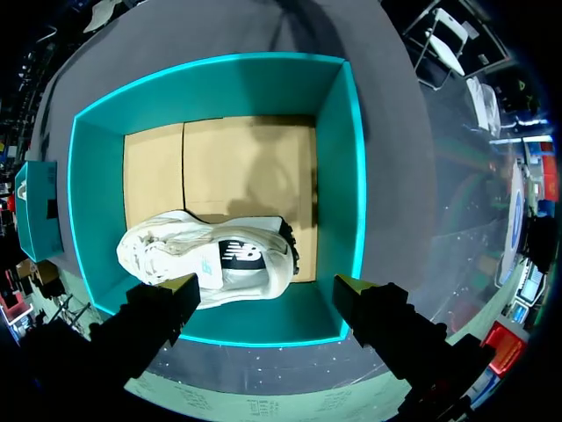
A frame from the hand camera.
### Which is farther away in this picture, the spot at (225,166) or the spot at (148,236)? Return JSON.
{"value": "spot at (225,166)"}

### How far is the spot at (319,305) from where the picture was taken, in cm? Return JSON.
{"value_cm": 23.4}

### Which is at a greater distance from the camera, the spot at (418,216) or the spot at (116,218)? Return JSON.
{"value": "spot at (418,216)"}

### Camera-to-spot at (219,323) range, in cm? Return JSON.
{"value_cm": 18.9}

